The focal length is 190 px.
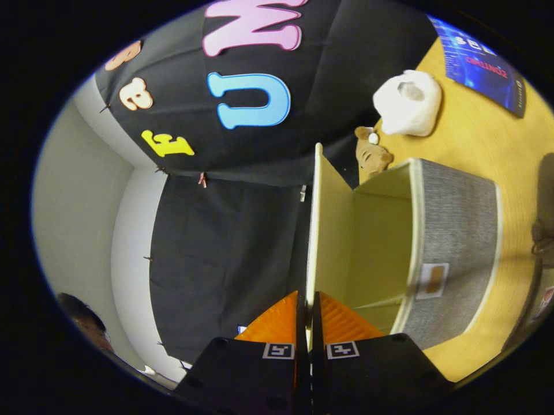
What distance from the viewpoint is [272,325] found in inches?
3.32

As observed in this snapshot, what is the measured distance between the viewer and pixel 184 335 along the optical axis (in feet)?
3.218

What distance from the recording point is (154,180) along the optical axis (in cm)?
138.4

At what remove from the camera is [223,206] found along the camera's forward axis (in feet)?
3.996

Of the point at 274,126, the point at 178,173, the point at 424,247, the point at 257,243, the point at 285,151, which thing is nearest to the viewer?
the point at 424,247

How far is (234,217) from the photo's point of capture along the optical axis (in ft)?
3.887

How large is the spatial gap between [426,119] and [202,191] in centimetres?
131.8

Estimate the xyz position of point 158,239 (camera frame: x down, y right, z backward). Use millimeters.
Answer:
(259, -920, -1222)

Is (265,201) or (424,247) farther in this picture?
(265,201)

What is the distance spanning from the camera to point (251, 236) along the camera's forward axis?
112.7 centimetres

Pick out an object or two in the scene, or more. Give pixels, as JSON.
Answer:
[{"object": "storage box lid", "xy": [328, 230]}, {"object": "wooden table", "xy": [478, 150]}]

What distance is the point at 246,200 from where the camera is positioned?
3.953 ft

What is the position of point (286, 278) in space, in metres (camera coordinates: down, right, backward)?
(0.477, 0.044, -1.038)

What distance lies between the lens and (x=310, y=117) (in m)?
0.668

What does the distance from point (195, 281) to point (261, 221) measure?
0.648 metres

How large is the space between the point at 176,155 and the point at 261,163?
0.581 m

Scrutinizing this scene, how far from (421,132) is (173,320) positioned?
5.785 feet

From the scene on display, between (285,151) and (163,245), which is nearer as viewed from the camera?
(285,151)
